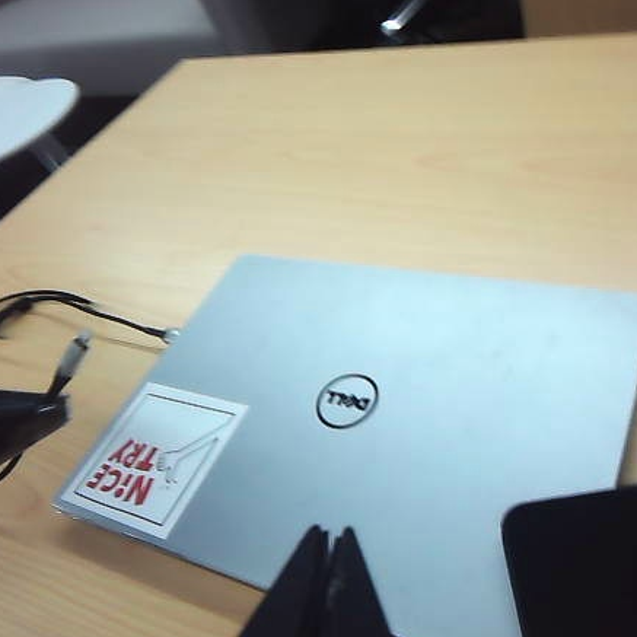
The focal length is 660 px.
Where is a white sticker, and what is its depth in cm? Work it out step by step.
Position in the image: (140, 481)
Opposite edges: (112, 520), (193, 393)
Size in pixels = sqrt((193 - 112)^2 + (520 - 393)^2) = 151 px
True size ≈ 8.9 cm
Depth = focal length * true size / size in pixels = 660 * 8.9 / 151 = 38.9 cm
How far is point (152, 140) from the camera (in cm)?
78.6
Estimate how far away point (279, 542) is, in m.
0.351
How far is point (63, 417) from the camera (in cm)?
34.7
